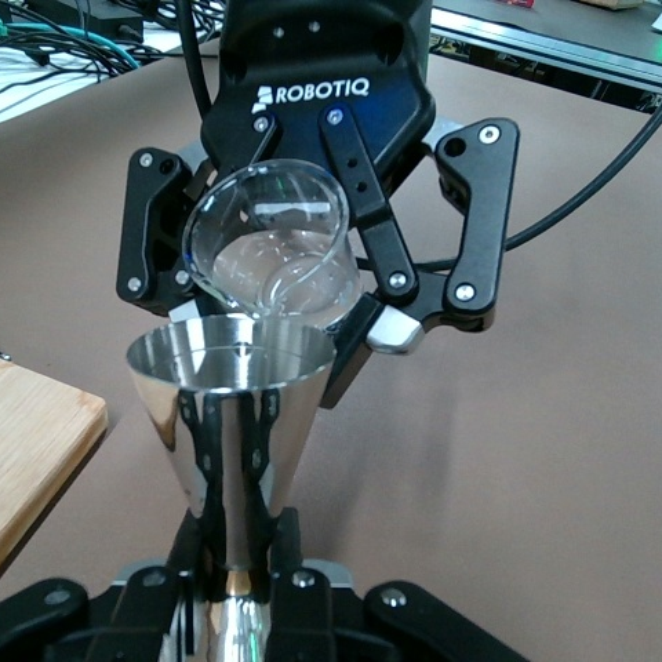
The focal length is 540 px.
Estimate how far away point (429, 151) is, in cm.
18.9
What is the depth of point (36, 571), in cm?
21.4
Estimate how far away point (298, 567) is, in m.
0.126
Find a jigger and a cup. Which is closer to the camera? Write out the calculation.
Jigger: at (219, 375), depth ≈ 14.3 cm
Cup: at (265, 247), depth ≈ 16.9 cm
Depths: 14.3 < 16.9
Closer: jigger
